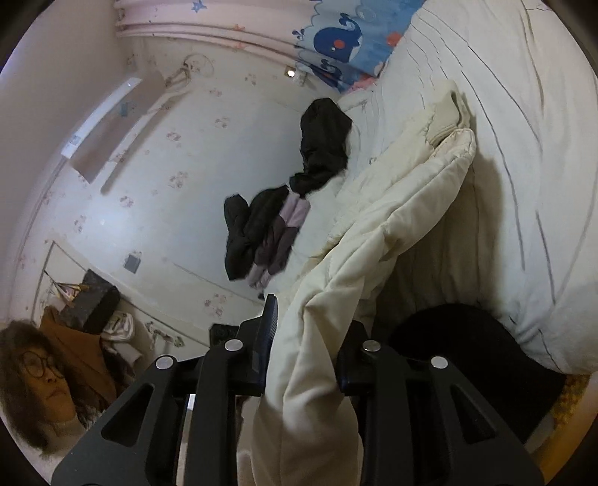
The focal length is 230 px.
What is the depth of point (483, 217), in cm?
19.1
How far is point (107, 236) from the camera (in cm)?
108.7
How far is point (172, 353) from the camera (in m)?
1.083
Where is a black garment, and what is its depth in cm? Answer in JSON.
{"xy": [324, 125], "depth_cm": 101.3}
